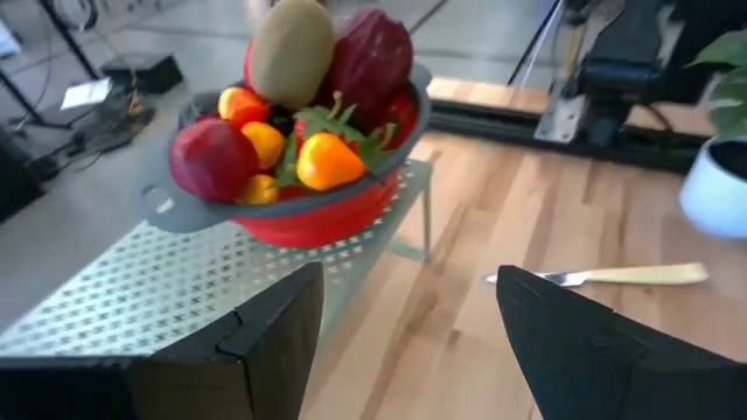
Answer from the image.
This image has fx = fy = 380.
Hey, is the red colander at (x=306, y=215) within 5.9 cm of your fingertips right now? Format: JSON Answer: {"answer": false}
